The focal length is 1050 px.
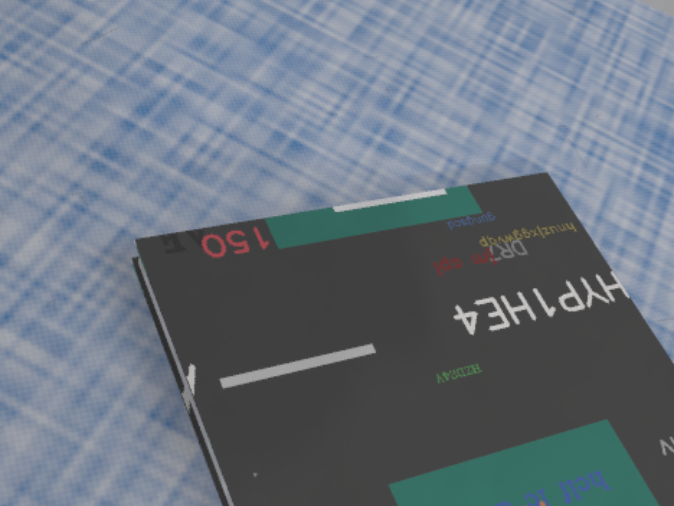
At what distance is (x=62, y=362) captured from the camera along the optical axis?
0.287 meters

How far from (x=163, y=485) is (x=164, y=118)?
13.4 centimetres

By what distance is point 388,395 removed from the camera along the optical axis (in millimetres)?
295

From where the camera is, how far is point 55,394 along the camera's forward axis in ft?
0.921

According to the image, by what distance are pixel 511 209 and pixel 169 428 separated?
141mm

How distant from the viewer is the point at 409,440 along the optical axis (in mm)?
288

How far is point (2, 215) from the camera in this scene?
1.025 ft

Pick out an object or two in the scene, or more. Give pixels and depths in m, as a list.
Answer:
- book (451, 411): 0.297 m

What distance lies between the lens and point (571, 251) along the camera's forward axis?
350 millimetres

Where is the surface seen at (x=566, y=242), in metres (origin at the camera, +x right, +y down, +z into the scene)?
(0.077, -0.003, 0.352)

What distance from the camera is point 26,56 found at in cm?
35.6

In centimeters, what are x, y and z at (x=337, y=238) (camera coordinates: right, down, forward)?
(0.0, -0.4, 32.7)

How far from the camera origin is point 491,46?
425 millimetres
